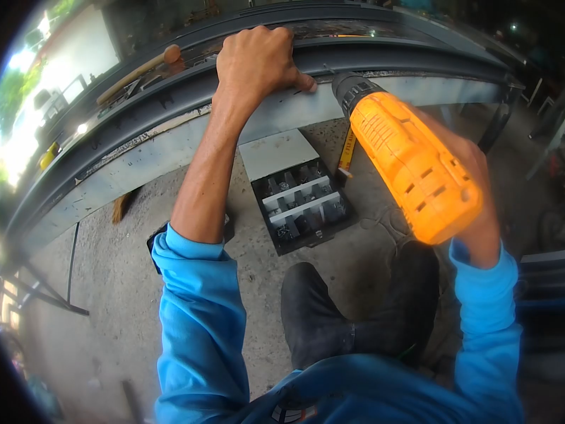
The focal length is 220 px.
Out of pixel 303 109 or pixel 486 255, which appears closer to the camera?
pixel 486 255

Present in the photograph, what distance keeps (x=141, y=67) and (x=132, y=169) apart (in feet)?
1.303

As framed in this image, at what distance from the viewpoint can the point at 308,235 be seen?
0.923 metres

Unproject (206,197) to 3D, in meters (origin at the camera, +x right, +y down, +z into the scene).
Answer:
(-0.079, -0.015, 0.215)

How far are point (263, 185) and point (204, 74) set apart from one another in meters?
0.866

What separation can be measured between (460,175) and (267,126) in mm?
272

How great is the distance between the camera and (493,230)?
0.113m

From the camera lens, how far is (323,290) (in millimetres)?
588

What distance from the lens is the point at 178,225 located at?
22.3 cm

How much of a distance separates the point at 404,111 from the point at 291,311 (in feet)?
1.849

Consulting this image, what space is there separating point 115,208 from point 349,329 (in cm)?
170.4

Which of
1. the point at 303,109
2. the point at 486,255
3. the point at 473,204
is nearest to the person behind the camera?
the point at 473,204

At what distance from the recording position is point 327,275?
0.885 metres

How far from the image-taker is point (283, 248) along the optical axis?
2.946ft

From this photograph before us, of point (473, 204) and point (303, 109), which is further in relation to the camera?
point (303, 109)

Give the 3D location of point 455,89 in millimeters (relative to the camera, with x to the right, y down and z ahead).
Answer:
(364, -268, 296)

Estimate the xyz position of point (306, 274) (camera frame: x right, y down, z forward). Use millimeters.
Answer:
(69, 187, 624)

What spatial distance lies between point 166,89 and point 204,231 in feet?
0.621

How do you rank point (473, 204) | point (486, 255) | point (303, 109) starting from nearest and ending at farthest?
1. point (473, 204)
2. point (486, 255)
3. point (303, 109)

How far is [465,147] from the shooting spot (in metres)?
0.110

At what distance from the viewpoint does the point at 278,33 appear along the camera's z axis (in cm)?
16.6

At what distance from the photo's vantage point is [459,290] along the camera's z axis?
0.636 feet
